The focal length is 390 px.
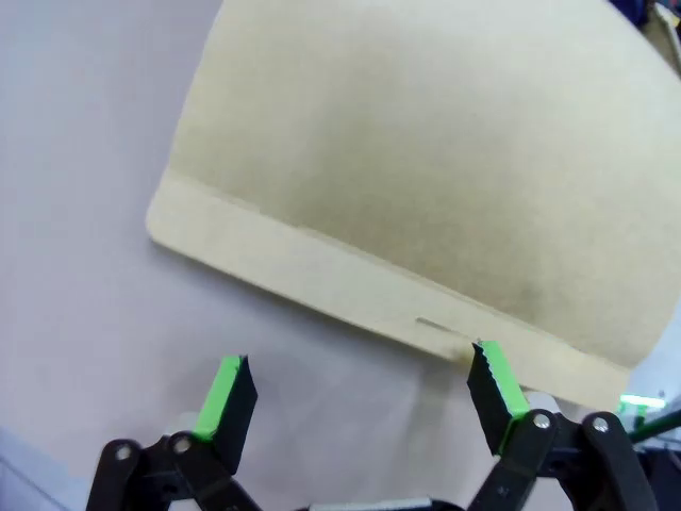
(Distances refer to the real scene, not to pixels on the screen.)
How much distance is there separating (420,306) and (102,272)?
13.3cm

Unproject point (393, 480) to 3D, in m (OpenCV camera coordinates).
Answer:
(0.025, 0.103, 0.160)

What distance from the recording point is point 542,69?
0.127 meters

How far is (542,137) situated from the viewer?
0.135 m

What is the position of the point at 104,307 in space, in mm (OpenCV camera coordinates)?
(-97, 19, 138)

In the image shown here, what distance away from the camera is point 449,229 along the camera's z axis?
147 mm

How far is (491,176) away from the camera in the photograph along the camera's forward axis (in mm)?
140

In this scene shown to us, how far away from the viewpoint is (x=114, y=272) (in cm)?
14.1

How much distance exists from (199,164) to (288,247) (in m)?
0.048

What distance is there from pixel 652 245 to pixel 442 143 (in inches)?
4.82

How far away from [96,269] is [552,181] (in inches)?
7.58

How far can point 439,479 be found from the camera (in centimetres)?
16.6

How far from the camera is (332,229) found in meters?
0.149

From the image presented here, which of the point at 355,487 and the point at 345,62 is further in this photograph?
the point at 355,487

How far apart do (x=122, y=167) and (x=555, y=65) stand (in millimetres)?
189

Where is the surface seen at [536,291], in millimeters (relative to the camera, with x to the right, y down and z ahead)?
(87, 13, 156)

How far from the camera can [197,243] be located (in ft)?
0.464

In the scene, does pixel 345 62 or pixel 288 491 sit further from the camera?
pixel 288 491

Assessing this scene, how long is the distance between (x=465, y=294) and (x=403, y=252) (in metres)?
0.033

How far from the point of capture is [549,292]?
0.511 feet

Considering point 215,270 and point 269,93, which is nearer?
point 269,93
